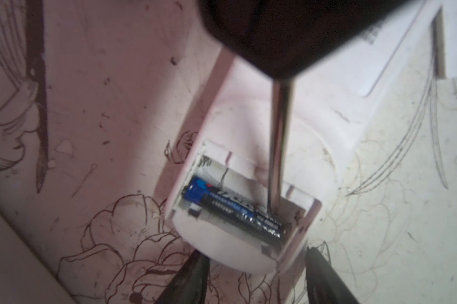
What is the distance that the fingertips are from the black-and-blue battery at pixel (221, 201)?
~3.6 cm
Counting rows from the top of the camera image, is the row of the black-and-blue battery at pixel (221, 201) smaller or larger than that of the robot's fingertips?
smaller
